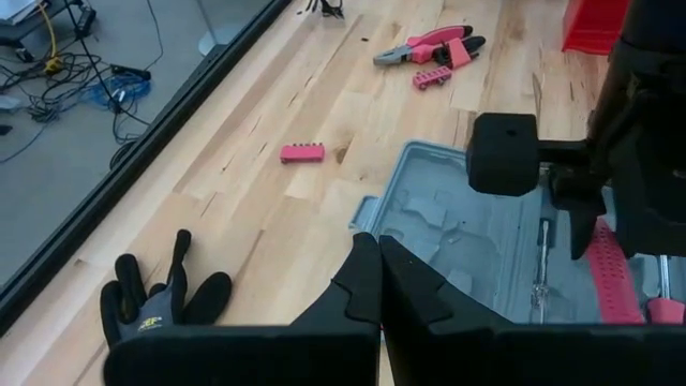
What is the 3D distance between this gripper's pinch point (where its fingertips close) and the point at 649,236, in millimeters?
134

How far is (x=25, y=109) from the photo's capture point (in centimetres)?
187.1

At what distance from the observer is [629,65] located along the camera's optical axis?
165 millimetres

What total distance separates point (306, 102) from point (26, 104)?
2.260m

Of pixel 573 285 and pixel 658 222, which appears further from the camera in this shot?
pixel 573 285

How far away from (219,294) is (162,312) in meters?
0.046

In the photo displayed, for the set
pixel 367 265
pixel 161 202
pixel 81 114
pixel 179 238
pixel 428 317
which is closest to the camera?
pixel 428 317

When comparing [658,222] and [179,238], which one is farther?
[179,238]

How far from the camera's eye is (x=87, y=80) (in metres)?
1.967

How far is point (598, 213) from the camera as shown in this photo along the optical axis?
20.9cm

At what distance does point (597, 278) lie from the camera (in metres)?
0.226

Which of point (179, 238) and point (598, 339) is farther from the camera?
point (179, 238)

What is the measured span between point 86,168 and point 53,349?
158.5cm

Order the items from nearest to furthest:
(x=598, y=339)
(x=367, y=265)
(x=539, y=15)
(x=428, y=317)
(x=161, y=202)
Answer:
1. (x=598, y=339)
2. (x=428, y=317)
3. (x=367, y=265)
4. (x=161, y=202)
5. (x=539, y=15)

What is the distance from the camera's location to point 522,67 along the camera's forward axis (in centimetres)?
46.3

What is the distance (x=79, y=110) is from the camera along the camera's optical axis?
1.818 metres

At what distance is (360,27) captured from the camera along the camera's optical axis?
1.830 feet

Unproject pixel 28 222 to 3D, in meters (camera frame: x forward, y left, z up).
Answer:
(1.421, 1.312, -0.108)

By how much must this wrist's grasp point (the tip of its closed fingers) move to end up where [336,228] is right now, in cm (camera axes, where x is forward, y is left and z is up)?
(23.8, 1.9, -1.3)

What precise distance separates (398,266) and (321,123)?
37.3 centimetres

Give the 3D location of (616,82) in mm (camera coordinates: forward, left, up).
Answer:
(174, -138, 58)

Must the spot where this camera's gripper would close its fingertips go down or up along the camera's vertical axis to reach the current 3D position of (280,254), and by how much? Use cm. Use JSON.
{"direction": "down", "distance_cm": 3.8}

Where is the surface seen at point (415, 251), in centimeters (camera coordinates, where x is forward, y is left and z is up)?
(32.3, -6.5, -5.1)

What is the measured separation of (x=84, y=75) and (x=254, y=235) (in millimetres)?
2316

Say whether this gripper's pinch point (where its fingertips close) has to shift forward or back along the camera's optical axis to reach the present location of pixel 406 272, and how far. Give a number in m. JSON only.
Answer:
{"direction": "back", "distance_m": 0.030}

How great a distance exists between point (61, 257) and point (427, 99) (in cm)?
44.7

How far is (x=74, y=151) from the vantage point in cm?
164.1
